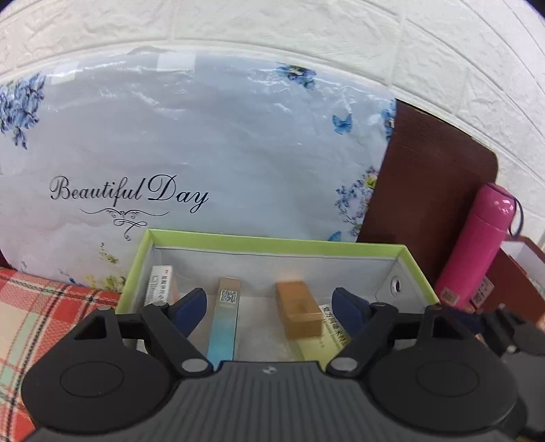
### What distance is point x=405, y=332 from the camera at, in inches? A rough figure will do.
Approximately 3 in.

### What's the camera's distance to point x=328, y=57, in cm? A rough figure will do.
Approximately 18 cm.

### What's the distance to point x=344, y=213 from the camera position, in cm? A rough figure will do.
Approximately 24 cm.

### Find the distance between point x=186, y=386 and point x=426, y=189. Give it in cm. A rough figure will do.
Approximately 28 cm.

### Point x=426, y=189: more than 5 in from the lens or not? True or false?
True.

